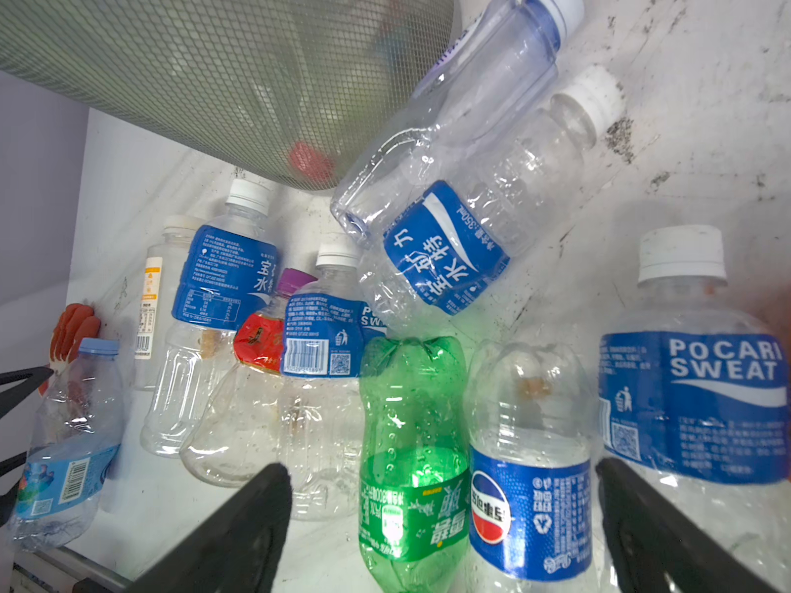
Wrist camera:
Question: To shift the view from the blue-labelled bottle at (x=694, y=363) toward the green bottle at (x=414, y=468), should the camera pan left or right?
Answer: Left.

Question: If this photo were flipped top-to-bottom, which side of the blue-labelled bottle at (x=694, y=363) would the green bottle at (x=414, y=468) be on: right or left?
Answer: Left.

